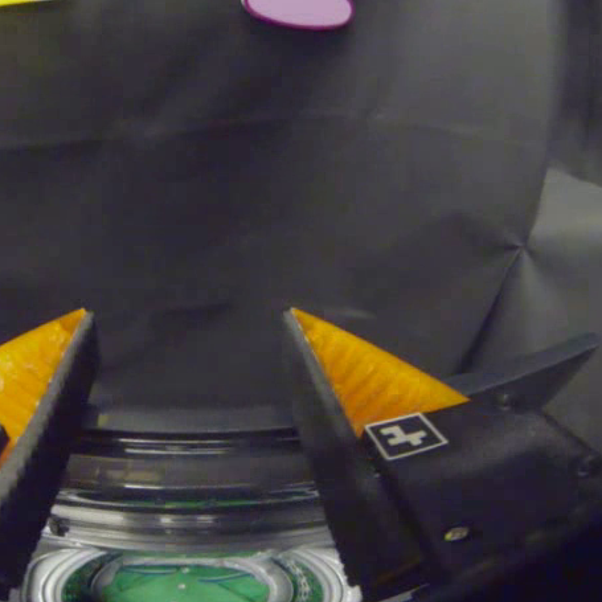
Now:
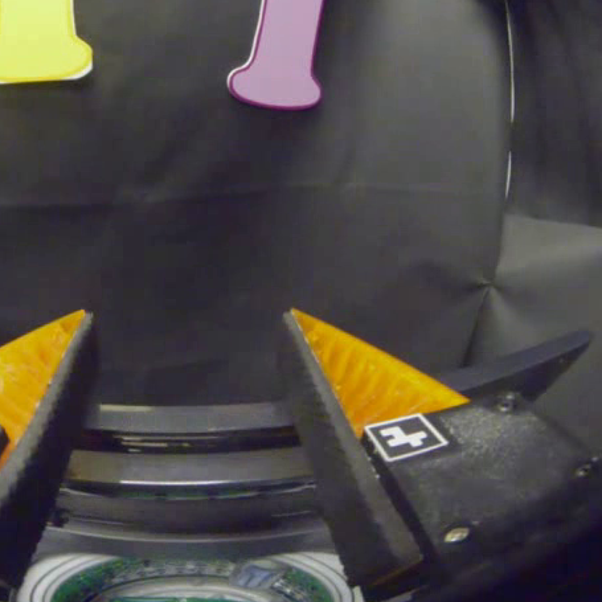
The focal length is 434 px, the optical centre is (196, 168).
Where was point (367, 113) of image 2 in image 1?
[404, 39]
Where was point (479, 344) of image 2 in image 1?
[502, 310]
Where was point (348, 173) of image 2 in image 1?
[377, 108]
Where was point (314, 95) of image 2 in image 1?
[344, 14]
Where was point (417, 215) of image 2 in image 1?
[450, 161]
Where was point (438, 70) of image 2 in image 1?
[488, 0]
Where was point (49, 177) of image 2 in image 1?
[29, 115]
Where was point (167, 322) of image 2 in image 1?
[169, 267]
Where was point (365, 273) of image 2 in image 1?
[387, 219]
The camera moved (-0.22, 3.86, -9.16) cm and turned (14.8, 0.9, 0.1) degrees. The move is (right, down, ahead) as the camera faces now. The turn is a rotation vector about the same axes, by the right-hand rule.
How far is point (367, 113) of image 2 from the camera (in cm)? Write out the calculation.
Same point in image 1: (404, 39)
Lens distortion: too large to triangulate
Depth by eye ~ 61.0 cm
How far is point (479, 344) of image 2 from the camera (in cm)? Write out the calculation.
Same point in image 1: (502, 310)
Lens distortion: too large to triangulate
Depth by eye ~ 51.2 cm
